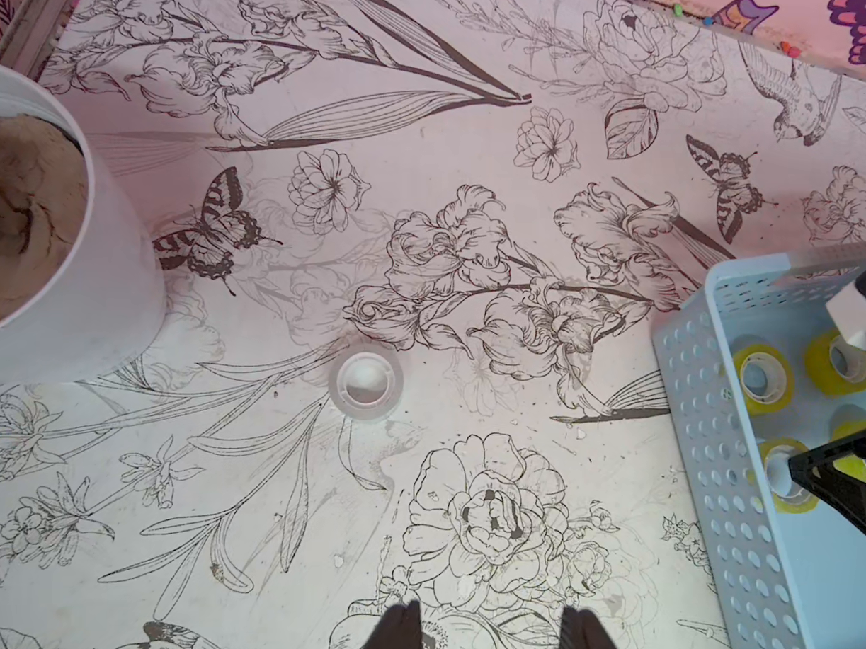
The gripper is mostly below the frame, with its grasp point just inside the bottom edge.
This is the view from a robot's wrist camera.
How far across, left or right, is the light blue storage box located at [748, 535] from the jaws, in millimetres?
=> 149 millimetres right
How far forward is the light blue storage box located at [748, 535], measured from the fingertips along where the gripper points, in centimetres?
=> 14 centimetres
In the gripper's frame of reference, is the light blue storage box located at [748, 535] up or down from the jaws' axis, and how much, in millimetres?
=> 122 millimetres down
